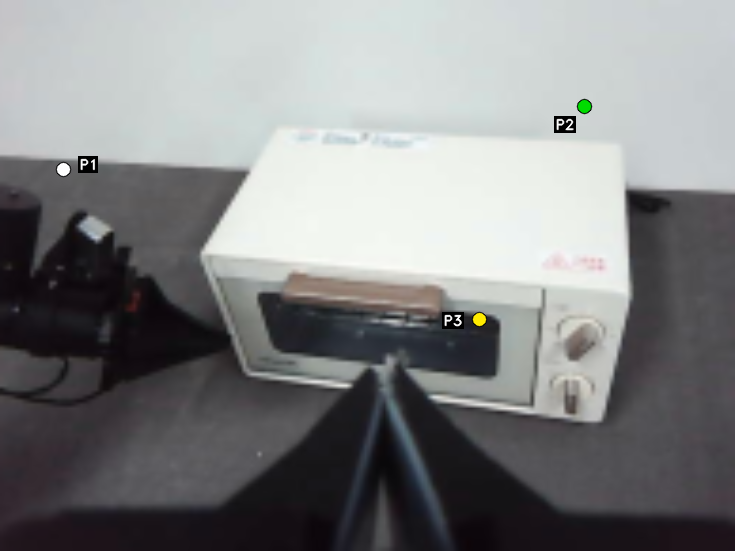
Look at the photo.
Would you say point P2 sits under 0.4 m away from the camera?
Nope.
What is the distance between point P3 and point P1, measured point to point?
My estimate is 0.762 m.
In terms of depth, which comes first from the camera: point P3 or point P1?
That would be point P3.
